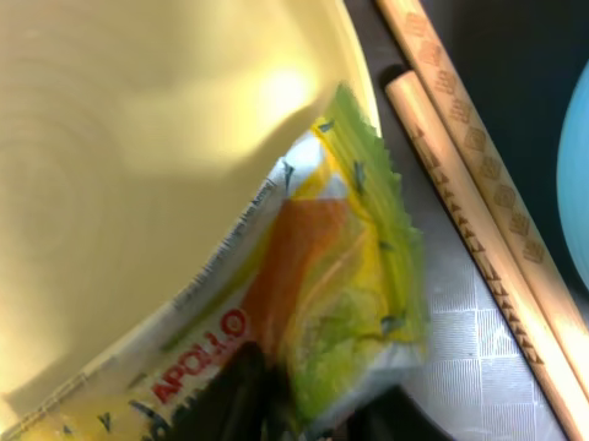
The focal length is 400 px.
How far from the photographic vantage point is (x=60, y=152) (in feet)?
0.346

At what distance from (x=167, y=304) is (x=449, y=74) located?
0.087 meters

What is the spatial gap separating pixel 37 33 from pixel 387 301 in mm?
108

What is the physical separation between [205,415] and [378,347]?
3.1 centimetres

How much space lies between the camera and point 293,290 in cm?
8.2

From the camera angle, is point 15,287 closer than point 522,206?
No

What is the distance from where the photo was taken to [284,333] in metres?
0.081

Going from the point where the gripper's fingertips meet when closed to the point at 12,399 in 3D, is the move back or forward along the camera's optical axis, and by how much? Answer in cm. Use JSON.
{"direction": "forward", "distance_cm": 2.2}

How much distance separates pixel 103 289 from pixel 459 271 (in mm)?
94

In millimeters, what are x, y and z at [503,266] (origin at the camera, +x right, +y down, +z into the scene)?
(48, 11, 91)

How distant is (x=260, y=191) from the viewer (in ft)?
0.290

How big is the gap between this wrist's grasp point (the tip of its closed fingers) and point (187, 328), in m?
0.027

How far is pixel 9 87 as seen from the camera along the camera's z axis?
105 millimetres

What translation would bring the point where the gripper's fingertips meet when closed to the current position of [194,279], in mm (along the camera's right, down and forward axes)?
(-24, -20, 1)

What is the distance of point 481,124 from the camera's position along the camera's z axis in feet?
0.291

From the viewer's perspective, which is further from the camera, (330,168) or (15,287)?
(15,287)

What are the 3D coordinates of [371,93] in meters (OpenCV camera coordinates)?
(0.016, -0.027, 0.085)

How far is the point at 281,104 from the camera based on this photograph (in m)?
0.093

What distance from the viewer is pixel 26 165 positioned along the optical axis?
10.7 cm

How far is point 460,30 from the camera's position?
0.302 ft

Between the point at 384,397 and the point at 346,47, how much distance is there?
7.0 cm

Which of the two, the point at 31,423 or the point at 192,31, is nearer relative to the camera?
the point at 192,31

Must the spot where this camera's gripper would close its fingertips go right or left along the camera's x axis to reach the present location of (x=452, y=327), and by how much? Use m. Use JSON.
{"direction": "right", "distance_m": 0.040}

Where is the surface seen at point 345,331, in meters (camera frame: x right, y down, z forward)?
(0.009, 0.020, 0.072)
